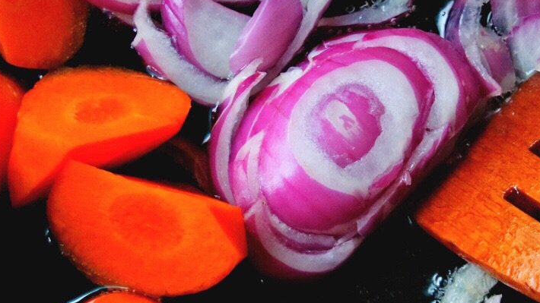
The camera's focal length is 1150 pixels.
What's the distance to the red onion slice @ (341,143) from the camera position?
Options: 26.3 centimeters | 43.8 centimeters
26.3 centimeters
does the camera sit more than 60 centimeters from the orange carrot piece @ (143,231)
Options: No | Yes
No
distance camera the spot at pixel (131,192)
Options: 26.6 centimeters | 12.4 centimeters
26.6 centimeters
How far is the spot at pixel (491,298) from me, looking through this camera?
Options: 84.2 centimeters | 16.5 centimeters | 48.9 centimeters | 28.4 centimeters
28.4 centimeters
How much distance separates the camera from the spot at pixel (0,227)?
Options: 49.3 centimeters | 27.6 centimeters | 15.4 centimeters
27.6 centimeters
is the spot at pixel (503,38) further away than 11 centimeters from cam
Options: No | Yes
Yes
